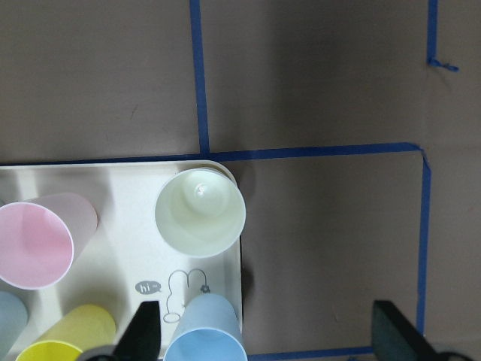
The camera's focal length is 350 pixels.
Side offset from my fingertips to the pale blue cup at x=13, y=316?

left 0.251 m

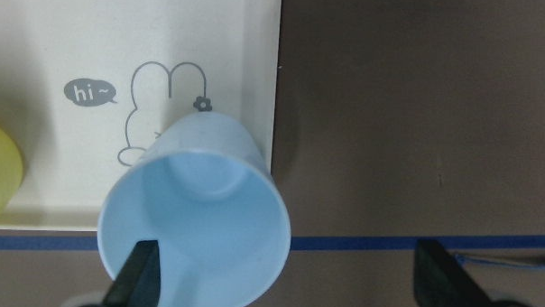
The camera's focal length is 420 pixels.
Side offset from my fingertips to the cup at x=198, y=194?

left 0.049 m

